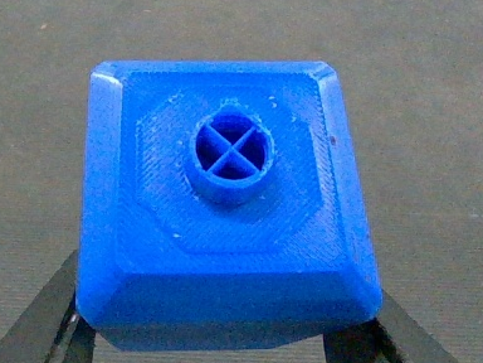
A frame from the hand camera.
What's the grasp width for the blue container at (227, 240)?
4.1 cm
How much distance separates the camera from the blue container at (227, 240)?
7.1 cm
